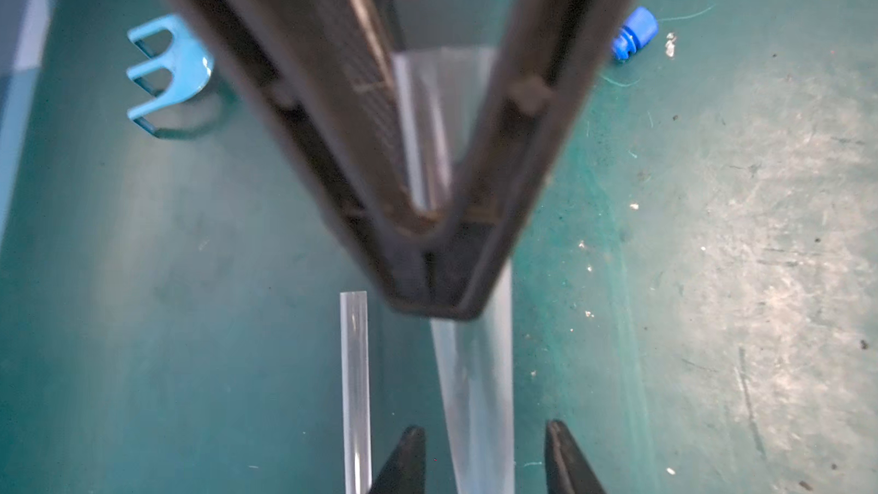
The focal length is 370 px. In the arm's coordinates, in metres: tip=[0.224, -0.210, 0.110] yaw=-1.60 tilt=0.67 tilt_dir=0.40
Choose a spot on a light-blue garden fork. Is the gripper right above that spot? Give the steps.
Light-blue garden fork: at (185, 57)
Spot straight below the gripper: (544, 349)
Gap right in the picture ≈ -0.238 m
Gap up in the picture ≈ 0.176 m
Picture right, in the arm's axes = (cos(yaw), sin(yaw)) = (cos(-1.60), sin(-1.60)) = (-0.029, -1.000)
Picture up, in the arm's axes = (-sin(yaw), cos(yaw)) = (1.000, -0.029)
Move = gap right * picture right + gap up * picture up = -0.238 * (-0.029, -1.000) + 0.176 * (1.000, -0.029) = (0.183, 0.233) m
Target = tip + move = (0.224, -0.210) + (0.183, 0.233) = (0.407, 0.023) m
Length of the move = sqrt(0.183^2 + 0.233^2) = 0.296 m
Lined up (within 0.02 m)? 0.296 >= 0.02, so no
